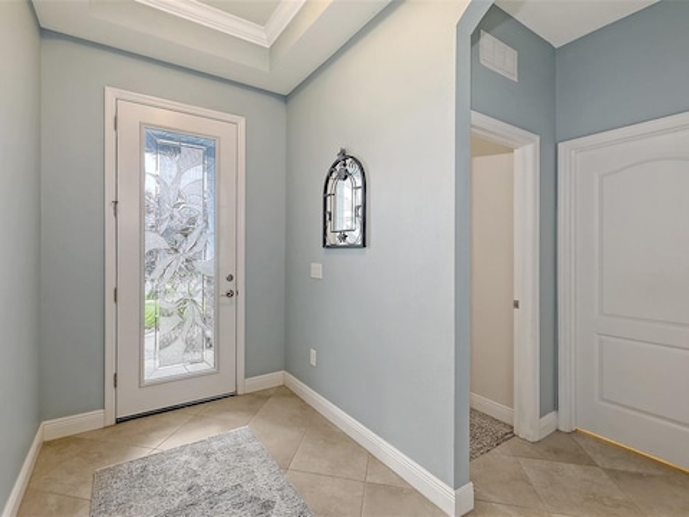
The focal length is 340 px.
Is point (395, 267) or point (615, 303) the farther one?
point (615, 303)

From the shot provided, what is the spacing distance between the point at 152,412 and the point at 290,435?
3.51ft

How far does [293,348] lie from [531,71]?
2.72 m

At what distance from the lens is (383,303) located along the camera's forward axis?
2.05 m

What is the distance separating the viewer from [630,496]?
188cm

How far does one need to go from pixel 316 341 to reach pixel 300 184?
129 centimetres

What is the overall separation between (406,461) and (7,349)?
2.00m

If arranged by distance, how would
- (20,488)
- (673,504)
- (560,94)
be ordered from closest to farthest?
(20,488) → (673,504) → (560,94)

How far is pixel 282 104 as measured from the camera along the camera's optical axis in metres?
3.04

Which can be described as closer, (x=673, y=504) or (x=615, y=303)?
(x=673, y=504)

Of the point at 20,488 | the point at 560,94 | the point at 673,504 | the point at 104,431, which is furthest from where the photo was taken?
the point at 560,94

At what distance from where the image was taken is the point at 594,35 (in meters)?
2.44

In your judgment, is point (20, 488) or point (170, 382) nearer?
point (20, 488)

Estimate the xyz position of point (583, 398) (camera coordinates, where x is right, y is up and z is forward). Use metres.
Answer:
(1.63, -0.97, 2.50)

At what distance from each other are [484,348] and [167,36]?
3.22m

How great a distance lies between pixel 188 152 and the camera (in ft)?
8.38

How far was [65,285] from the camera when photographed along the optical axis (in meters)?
2.09

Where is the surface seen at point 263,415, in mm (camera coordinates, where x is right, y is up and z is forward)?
(-617, -1167, 2491)

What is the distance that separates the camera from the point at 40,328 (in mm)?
2008

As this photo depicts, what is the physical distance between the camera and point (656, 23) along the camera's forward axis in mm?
2205

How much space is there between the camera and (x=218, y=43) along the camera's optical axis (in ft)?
7.80

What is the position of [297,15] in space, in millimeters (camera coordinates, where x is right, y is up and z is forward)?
(-319, 1590, 2212)

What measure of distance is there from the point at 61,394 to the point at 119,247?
102 cm
